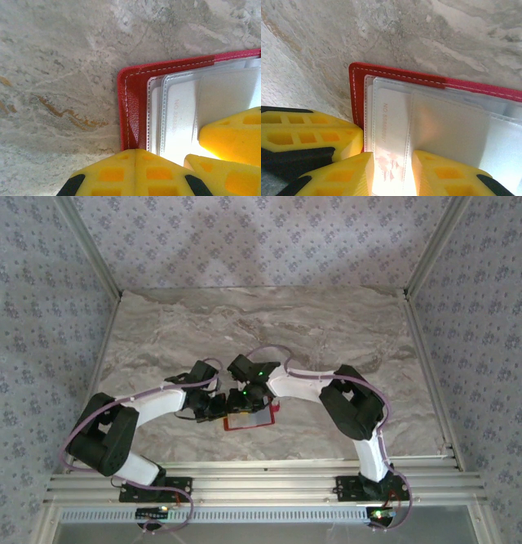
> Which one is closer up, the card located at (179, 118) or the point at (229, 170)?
Going with the point at (229, 170).
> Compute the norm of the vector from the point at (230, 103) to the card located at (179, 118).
Around 43 mm.
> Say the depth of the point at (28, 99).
Approximately 62 mm.
